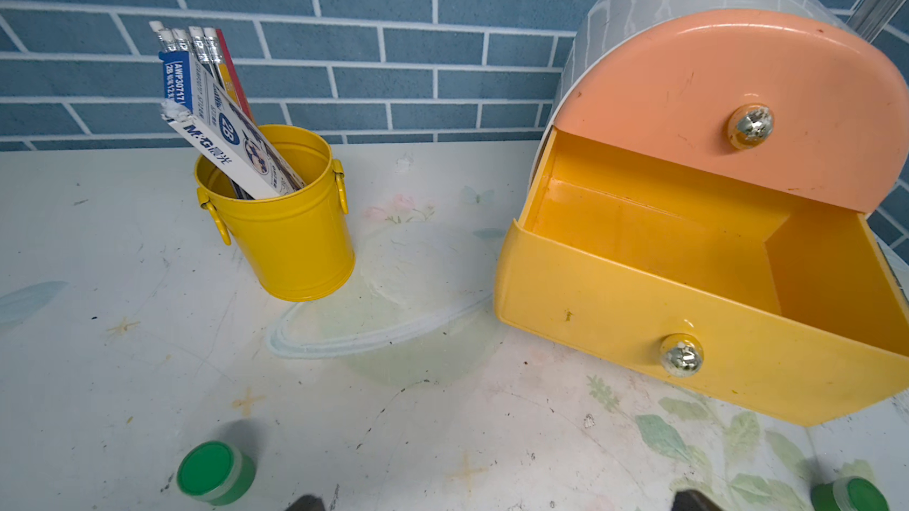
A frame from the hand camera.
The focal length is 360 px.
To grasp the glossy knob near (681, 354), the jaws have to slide right.
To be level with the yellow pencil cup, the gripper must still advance 215 mm.
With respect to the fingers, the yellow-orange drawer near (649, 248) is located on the right.
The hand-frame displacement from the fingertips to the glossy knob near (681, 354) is 99 mm to the right, 28 mm down and 99 mm forward.
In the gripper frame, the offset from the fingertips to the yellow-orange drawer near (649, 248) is 128 mm to the right, 20 mm down and 229 mm forward.
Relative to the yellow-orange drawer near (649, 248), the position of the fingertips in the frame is lower.
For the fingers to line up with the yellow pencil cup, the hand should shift 166 mm to the left.
